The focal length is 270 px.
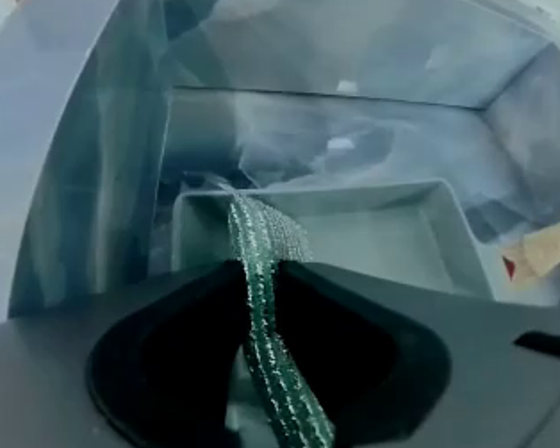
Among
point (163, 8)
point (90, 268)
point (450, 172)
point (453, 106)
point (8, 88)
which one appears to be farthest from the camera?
point (453, 106)

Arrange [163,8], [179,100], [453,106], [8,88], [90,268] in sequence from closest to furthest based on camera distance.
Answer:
[8,88], [90,268], [163,8], [179,100], [453,106]

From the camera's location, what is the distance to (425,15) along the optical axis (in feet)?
0.520

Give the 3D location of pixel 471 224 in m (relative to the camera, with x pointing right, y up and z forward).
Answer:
(0.181, -0.010, 0.237)

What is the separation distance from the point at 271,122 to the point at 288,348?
0.583ft

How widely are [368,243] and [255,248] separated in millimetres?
116

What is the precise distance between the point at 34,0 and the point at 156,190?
5.40 inches

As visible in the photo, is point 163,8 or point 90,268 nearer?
point 90,268

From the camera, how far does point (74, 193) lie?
66 millimetres

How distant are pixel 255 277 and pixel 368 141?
0.187m

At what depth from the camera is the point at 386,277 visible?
199mm

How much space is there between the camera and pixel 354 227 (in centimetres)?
20.4

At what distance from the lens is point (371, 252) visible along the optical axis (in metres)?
0.202

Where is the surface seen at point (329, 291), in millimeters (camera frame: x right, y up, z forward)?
(15, -21, 88)

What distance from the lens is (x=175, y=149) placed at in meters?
0.197

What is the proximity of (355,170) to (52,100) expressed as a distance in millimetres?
218

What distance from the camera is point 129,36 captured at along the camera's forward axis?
0.086 meters

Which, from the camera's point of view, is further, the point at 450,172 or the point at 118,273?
the point at 450,172

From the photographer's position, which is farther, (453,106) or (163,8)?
(453,106)

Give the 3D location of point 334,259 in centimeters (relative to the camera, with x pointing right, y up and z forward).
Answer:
(3.8, -2.5, 19.5)

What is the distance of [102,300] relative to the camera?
7.3 cm

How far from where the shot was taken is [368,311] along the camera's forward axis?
0.076 metres

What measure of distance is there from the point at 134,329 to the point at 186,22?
189mm
